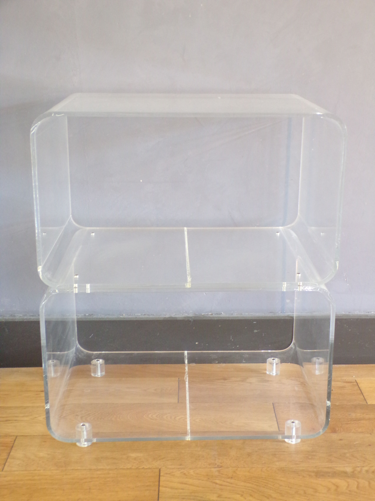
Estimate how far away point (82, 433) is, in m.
1.551
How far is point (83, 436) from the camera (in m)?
1.551
